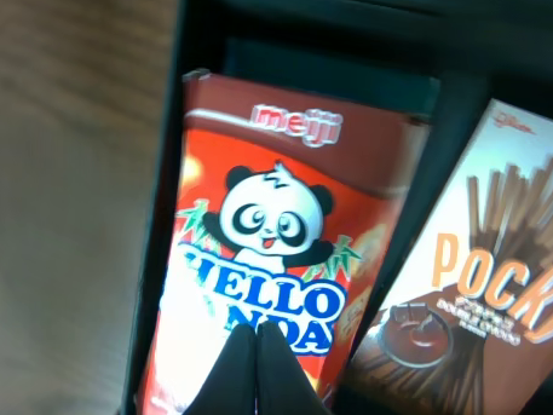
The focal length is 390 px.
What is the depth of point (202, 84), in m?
0.119
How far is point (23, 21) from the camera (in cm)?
22.0
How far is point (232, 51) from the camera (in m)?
0.146
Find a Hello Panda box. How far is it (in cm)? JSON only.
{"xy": [300, 160], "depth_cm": 11.6}
